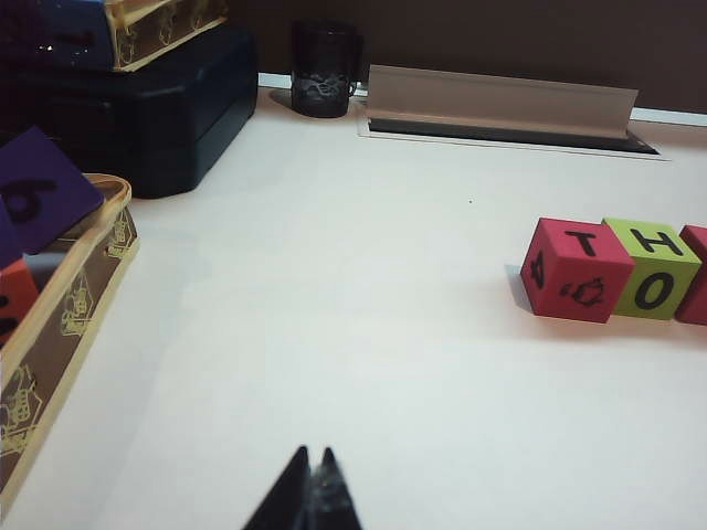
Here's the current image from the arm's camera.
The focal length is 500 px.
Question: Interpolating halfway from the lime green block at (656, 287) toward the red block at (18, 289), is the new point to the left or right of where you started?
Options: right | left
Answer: left

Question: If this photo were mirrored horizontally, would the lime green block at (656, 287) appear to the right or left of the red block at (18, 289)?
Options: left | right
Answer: left

